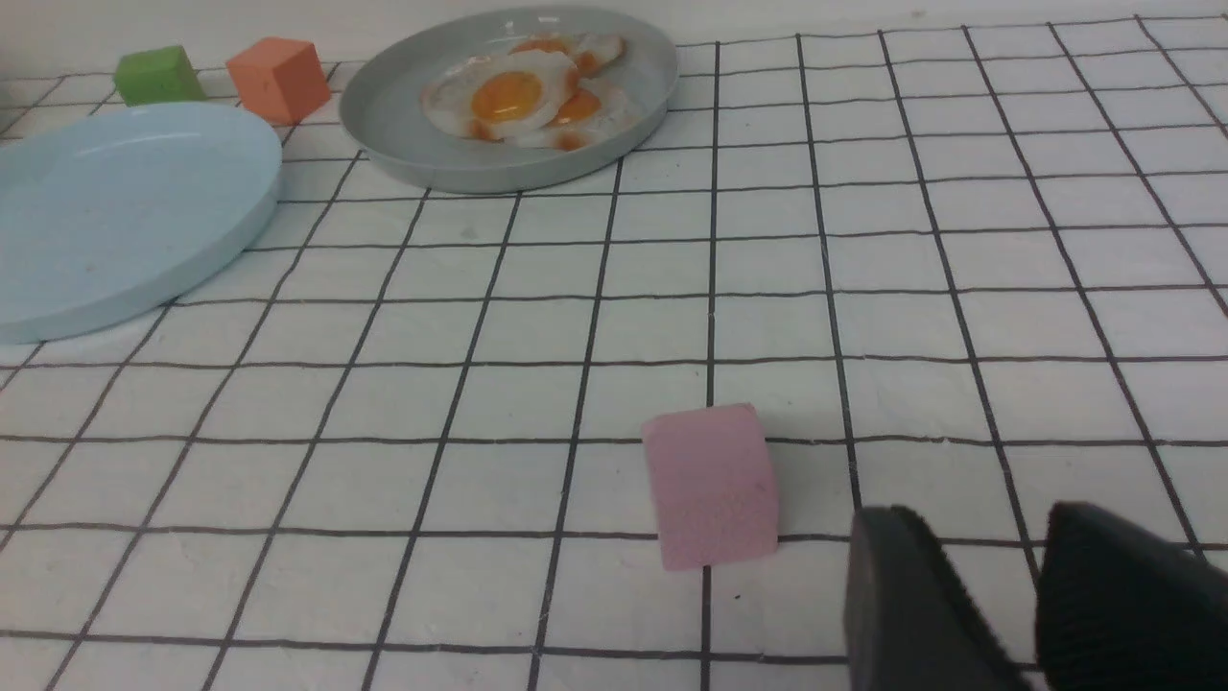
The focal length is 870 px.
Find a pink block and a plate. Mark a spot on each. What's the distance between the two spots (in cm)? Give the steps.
Pink block: at (705, 447), depth ~ 25.4 cm
Plate: at (436, 161), depth ~ 46.1 cm
Gap across the image ~ 18.1 cm
Depth gap = 46.1 - 25.4 = 20.7 cm
Straight-line distance = sqrt(gap across the image**2 + depth gap**2) = sqrt(18.1**2 + 20.7**2) = 27.5 cm
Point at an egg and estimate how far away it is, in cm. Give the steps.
Position in the image: (496, 97)
Opposite edges: (422, 107), (577, 86)
Size in pixels = sqrt((577 - 422)**2 + (107 - 86)**2) = 156 px
True size ~ 8.8 cm
Depth = focal length * true size / size in pixels = 870 * 8.8 / 156 = 49.1 cm
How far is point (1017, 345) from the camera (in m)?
0.328
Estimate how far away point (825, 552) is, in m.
0.270
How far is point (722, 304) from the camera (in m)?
0.361
